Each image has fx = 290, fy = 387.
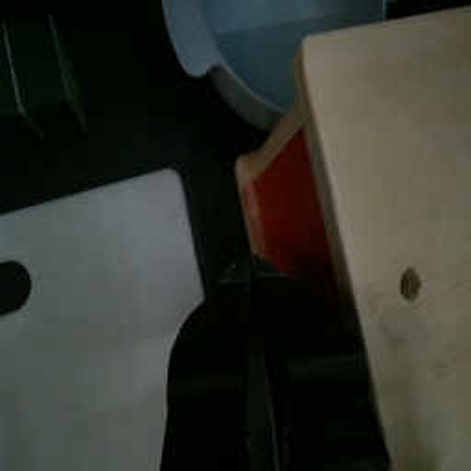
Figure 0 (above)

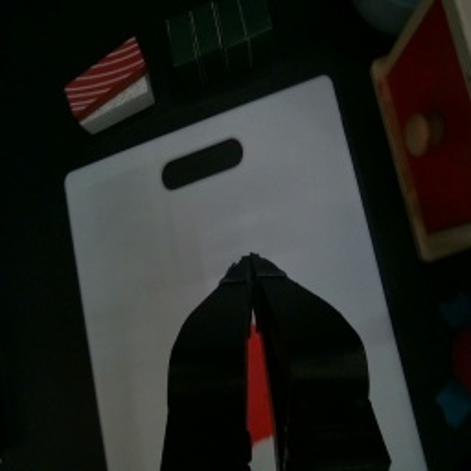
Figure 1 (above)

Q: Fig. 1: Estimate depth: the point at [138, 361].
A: 26.5 cm
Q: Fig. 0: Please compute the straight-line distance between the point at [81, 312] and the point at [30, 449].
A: 6.3 cm
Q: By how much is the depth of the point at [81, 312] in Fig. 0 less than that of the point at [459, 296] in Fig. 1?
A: 7.4 cm
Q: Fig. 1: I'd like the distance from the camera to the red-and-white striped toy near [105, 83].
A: 27.0 cm
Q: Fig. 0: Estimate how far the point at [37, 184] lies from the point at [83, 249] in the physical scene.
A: 4.1 cm
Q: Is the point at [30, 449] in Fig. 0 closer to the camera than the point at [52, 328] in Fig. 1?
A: yes
